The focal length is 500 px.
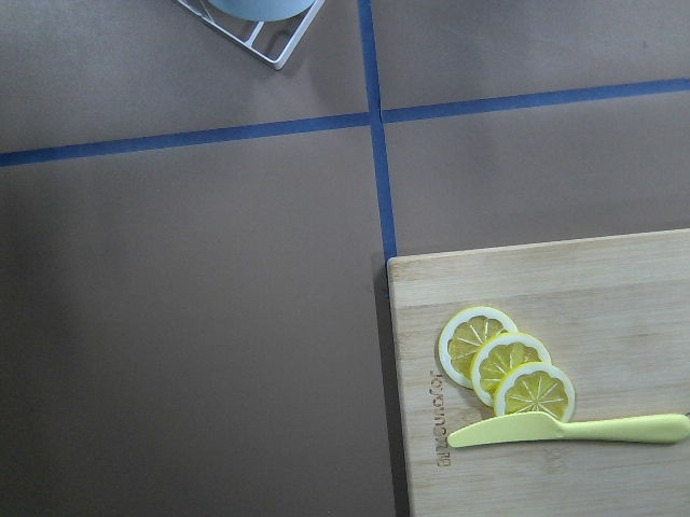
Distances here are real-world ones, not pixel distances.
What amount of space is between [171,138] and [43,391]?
0.218 metres

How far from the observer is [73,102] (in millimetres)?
383

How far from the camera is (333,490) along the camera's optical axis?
0.382m

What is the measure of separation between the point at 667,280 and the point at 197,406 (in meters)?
0.361

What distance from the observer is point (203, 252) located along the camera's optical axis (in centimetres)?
38.2

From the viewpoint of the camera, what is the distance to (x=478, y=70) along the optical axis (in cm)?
37.8

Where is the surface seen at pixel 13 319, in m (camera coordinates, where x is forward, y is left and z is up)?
(0.385, 0.256, -0.045)

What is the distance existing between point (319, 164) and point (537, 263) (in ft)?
0.579

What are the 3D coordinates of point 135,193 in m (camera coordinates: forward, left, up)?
(0.383, 0.160, 0.052)

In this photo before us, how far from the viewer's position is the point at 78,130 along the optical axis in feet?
1.256

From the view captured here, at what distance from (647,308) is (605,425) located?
0.296 ft

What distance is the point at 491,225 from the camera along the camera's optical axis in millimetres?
379

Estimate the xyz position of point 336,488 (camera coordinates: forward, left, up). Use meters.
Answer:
(0.382, 0.007, -0.173)

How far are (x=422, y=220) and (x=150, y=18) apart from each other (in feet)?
0.846

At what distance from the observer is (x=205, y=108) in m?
0.381

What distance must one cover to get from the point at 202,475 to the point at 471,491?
0.665ft

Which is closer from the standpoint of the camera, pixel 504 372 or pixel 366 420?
pixel 504 372

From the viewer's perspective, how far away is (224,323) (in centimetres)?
38.2

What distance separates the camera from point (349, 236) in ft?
1.249

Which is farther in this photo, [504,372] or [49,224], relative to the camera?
[49,224]
